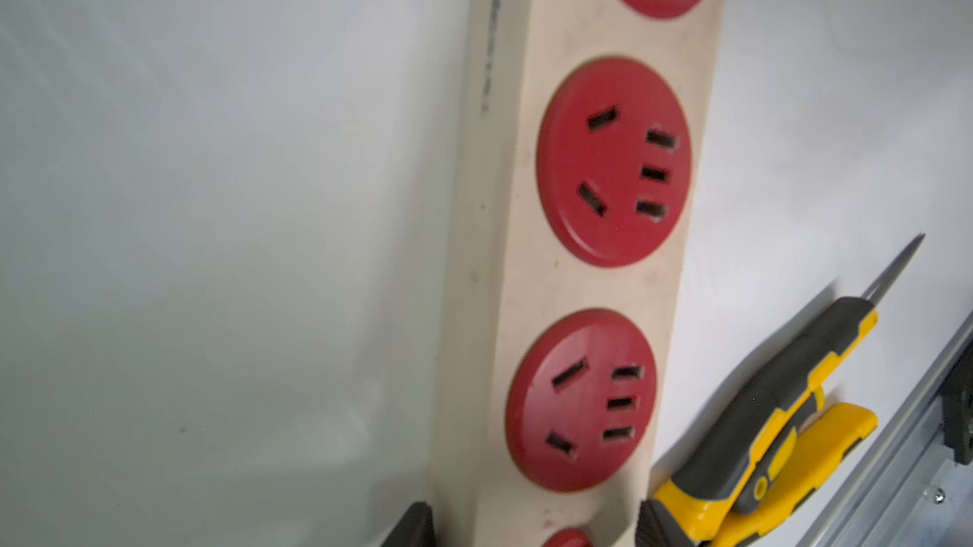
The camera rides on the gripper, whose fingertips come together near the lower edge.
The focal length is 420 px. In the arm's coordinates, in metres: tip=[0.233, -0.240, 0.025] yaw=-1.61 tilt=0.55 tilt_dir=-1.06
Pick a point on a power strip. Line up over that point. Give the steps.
Power strip: pixel (579, 153)
Going straight down, the gripper lands at: (537, 523)
Gap right in the image: about 0.000 m
Gap up in the image: about 0.075 m
Image right, in the arm's axes = (cos(yaw), sin(yaw)) = (cos(-1.61), sin(-1.61)) = (-0.039, -0.999)
Image up, in the arm's axes = (-sin(yaw), cos(yaw)) = (0.999, -0.039)
Move = gap right * image right + gap up * image up = 0.000 * (-0.039, -0.999) + 0.075 * (0.999, -0.039) = (0.075, -0.003) m
New position = tip + move = (0.233, -0.240) + (0.075, -0.003) = (0.308, -0.243) m
Length of the move = sqrt(0.075^2 + (-0.003)^2) = 0.075 m
Already lined up (within 0.02 m)? 0.075 >= 0.02, so no
